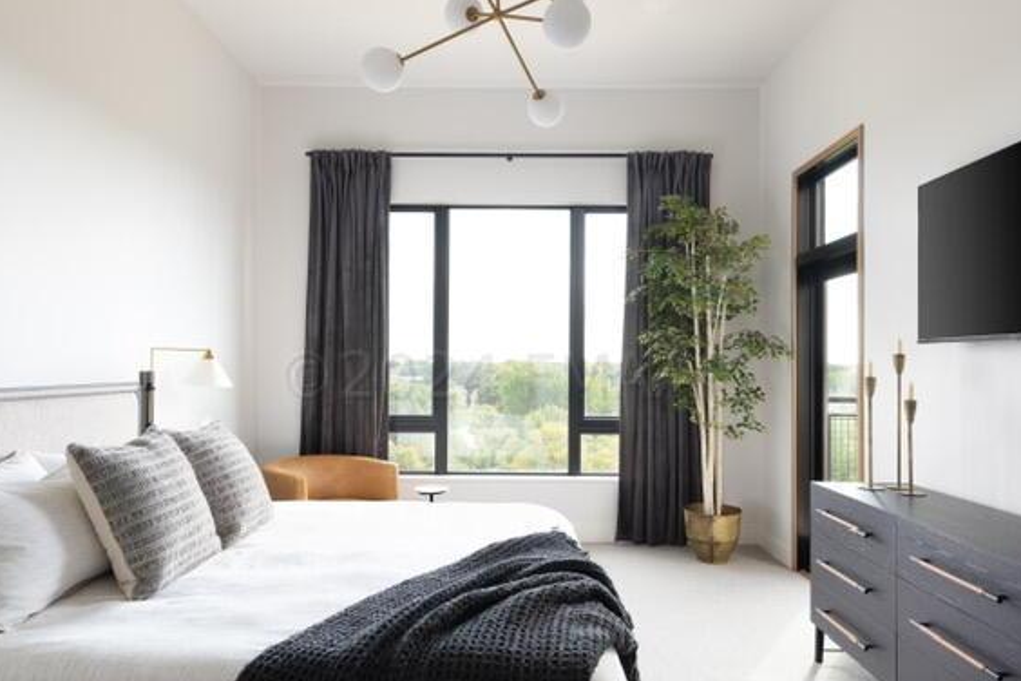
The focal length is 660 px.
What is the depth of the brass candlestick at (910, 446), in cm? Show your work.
Endpoints: (910, 387), (912, 496)
Physical span ~ 41.2 cm
Span in pixels = sqrt((912 - 910)**2 + (496 - 387)**2) = 109 px
Depth = focal length * physical span / span in pixels = 660 * 41.2 / 109 = 249.5 cm
